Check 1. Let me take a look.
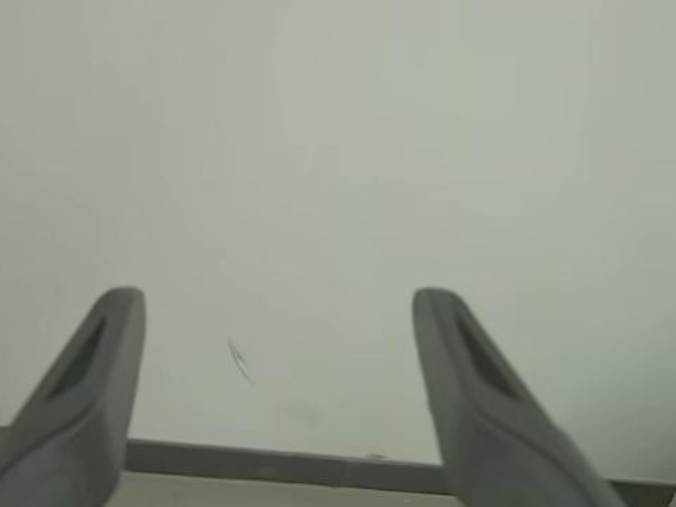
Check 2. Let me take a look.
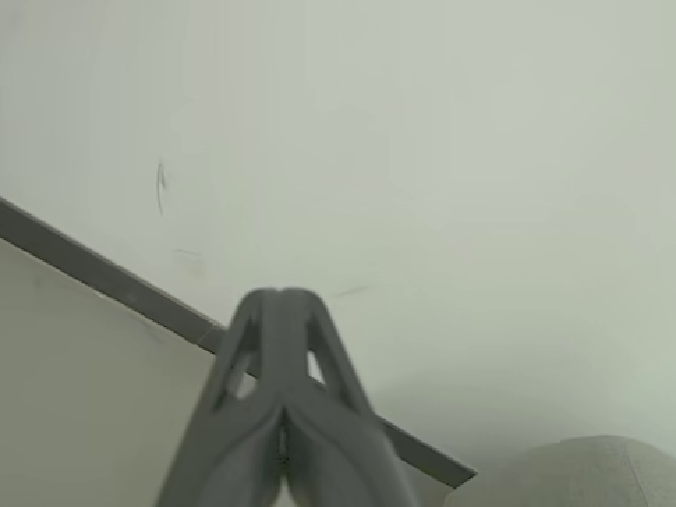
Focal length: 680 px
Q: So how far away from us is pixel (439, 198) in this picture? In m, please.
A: 0.769
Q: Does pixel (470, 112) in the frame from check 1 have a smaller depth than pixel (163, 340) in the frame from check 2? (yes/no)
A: Yes.
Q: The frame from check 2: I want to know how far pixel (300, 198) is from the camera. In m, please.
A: 0.768
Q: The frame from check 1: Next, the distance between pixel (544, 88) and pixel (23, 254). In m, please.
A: 0.567
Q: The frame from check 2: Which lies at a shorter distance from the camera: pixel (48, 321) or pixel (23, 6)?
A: pixel (23, 6)
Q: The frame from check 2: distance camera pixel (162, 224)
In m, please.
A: 0.786
